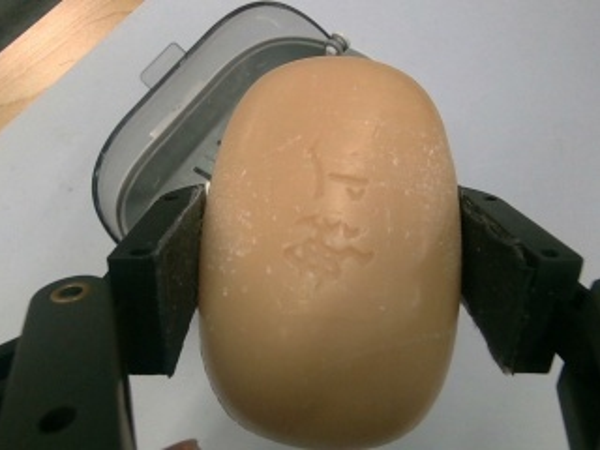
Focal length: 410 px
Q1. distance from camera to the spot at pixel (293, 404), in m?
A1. Close to 0.078 meters.

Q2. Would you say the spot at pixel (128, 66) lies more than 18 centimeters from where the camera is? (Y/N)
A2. Y

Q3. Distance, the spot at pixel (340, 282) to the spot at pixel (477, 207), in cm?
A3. ~4.1 centimeters

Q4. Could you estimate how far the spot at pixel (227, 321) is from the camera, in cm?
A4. Close to 8.3 centimeters.

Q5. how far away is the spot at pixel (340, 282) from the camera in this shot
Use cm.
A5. About 7.8 centimeters from the camera.

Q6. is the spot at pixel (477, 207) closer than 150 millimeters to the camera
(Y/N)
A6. Y

